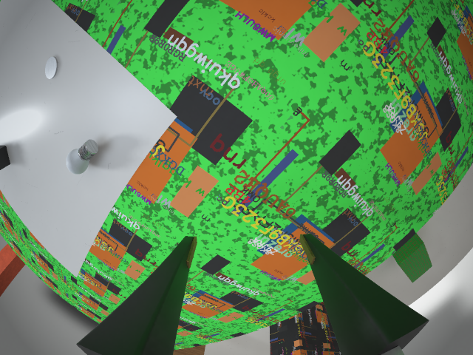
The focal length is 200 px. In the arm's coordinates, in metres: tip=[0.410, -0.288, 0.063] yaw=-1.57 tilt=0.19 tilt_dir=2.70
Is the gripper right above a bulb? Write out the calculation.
Bulb: at (81, 157)
Where the gripper would land: (249, 211)
Offset right in the image ≈ -0.140 m
Offset up in the image ≈ 0.053 m
Image right, in the arm's axes = (cos(yaw), sin(yaw)) = (cos(-1.57), sin(-1.57)) = (0.001, -1.000)
Image up, in the arm's axes = (-sin(yaw), cos(yaw)) = (1.000, 0.001)
Move = offset right × image right + offset up × image up = -0.140 × (0.001, -1.000) + 0.053 × (1.000, 0.001) = (0.053, 0.140) m
Goal = tip + move = (0.410, -0.288) + (0.053, 0.140) = (0.463, -0.148) m
Distance to move = √(0.053² + 0.140²) = 0.150 m
Lined up (within 0.02 m)? 0.150 ≥ 0.02, so no
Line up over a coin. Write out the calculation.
Coin: at (51, 67)
Where the gripper would land: (249, 211)
Offset right in the image ≈ -0.189 m
Offset up in the image ≈ 0.141 m
Image right, in the arm's axes = (cos(yaw), sin(yaw)) = (cos(-1.57), sin(-1.57)) = (0.001, -1.000)
Image up, in the arm's axes = (-sin(yaw), cos(yaw)) = (1.000, 0.001)
Move = offset right × image right + offset up × image up = -0.189 × (0.001, -1.000) + 0.141 × (1.000, 0.001) = (0.141, 0.189) m
Goal = tip + move = (0.410, -0.288) + (0.141, 0.189) = (0.551, -0.099) m
Distance to move = √(0.141² + 0.189²) = 0.236 m
Already lined up (within 0.02 m)? 0.236 ≥ 0.02, so no
